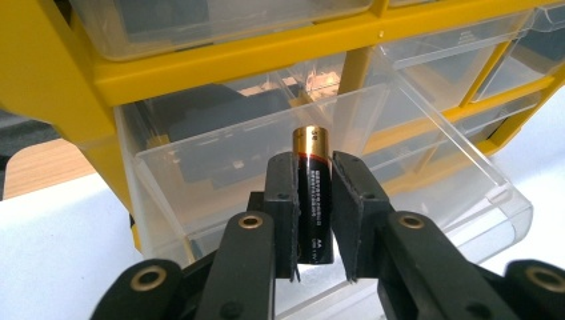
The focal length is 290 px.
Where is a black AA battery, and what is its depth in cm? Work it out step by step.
Position in the image: (308, 136)
Edge pixels: (310, 125), (316, 263)
Span in pixels = sqrt((316 - 310)^2 + (263 - 125)^2) = 138 px
Real span ≈ 4.8 cm
Distance = focal length * real span / span in pixels = 290 * 4.8 / 138 = 10.1 cm
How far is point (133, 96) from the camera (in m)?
0.104
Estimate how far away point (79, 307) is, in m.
0.245
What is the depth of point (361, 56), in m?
0.147
